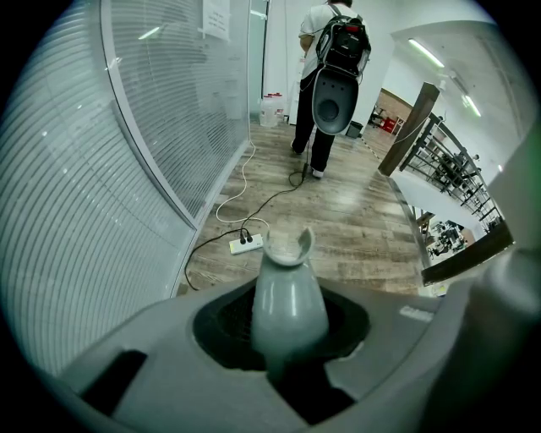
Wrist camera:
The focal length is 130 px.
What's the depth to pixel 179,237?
The depth of pixel 179,237 is 0.638 metres.
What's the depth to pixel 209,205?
The depth of pixel 209,205 is 0.895 metres.
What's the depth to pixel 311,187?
The depth of pixel 311,187 is 1.112 metres.
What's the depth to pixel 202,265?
The depth of pixel 202,265 is 0.678 metres.
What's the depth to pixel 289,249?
The depth of pixel 289,249 is 0.780 metres.
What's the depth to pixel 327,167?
The depth of pixel 327,167 is 1.336 metres.
